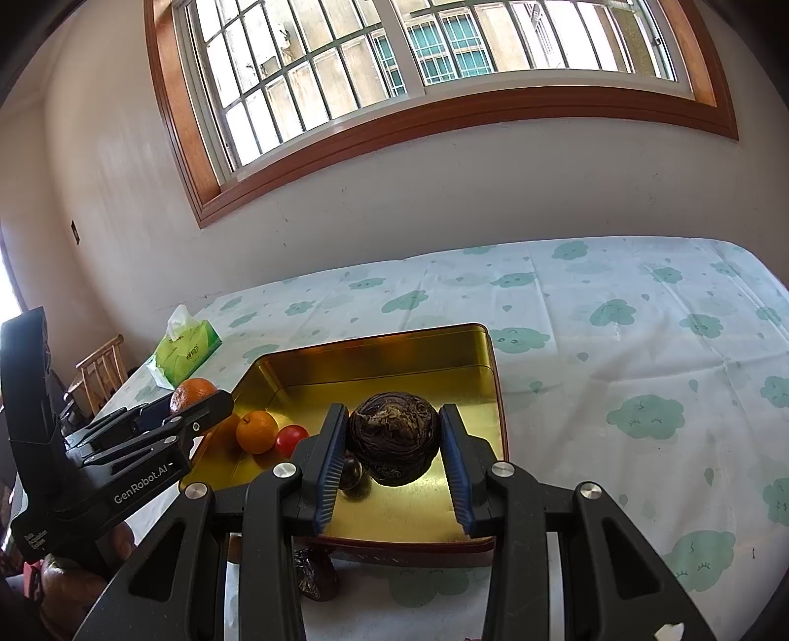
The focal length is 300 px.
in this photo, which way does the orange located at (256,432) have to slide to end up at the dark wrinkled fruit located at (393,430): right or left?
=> right
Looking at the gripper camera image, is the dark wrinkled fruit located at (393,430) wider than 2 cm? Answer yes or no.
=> yes
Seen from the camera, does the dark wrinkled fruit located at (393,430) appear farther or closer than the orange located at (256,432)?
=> closer
